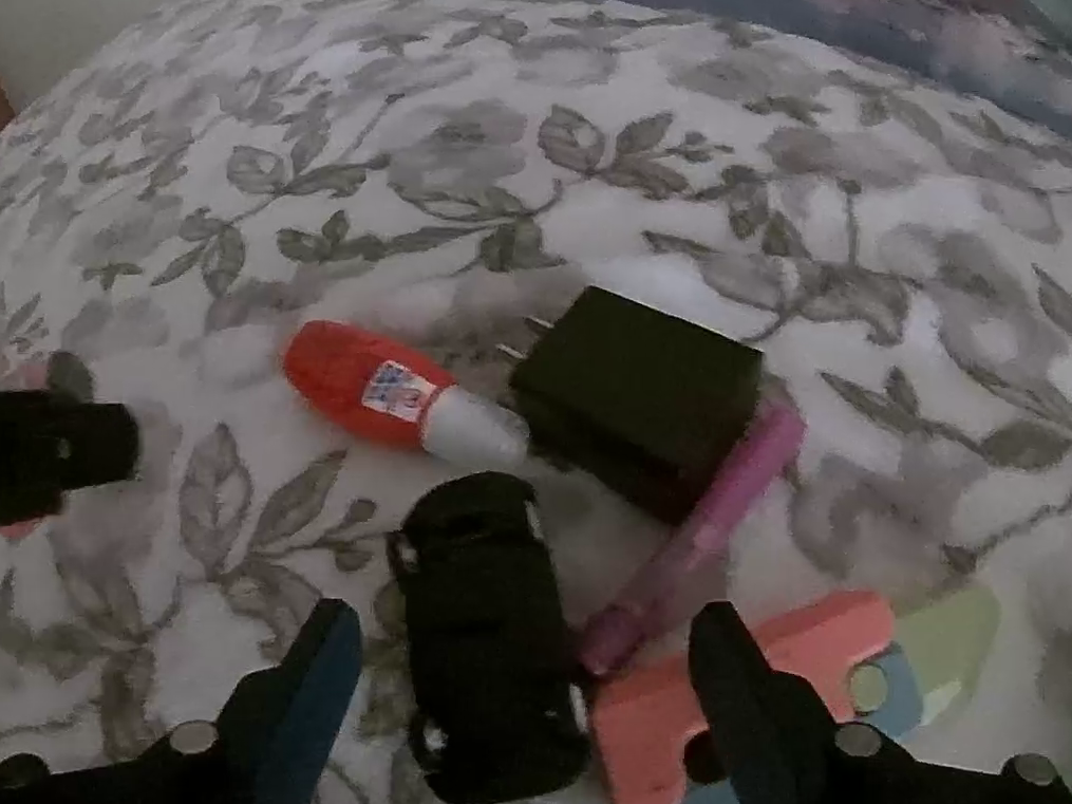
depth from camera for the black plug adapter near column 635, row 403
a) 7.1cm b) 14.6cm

b

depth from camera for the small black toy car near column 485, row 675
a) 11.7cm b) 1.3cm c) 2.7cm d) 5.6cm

a

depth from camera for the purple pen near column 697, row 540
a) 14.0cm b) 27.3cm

a

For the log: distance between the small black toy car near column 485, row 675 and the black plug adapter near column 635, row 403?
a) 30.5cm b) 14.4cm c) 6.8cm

c

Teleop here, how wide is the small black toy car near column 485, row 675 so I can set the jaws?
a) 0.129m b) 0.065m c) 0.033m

c

